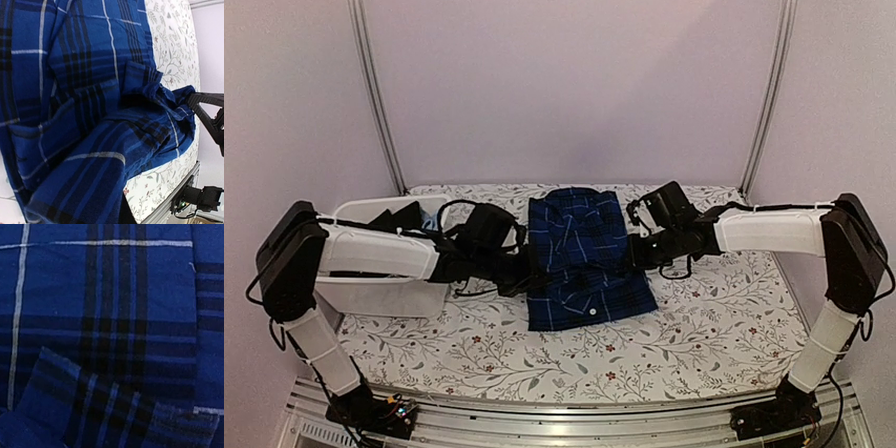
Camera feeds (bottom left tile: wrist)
(1) Work out which of the shirt near (85,293) and pixel (38,446) is closer to the camera.
Solution: Pixel (38,446)
(2) Give an estimate of the distance between the shirt near (85,293) and pixel (38,446).
Solution: 8.6 centimetres
(3) how far away is pixel (154,235) from the camera in this shot
Solution: 18.1 centimetres
(4) Tell me how far it is between pixel (74,274) and pixel (16,244).
Solution: 4.1 centimetres
(5) Between pixel (150,266) and pixel (185,241), how far is it?
Solution: 2.5 centimetres
(6) How long would a straight line from pixel (219,238) to pixel (154,235) be?
Solution: 3.7 centimetres
(7) I'd like the distance from the camera to pixel (74,274).
Solution: 18.1 centimetres
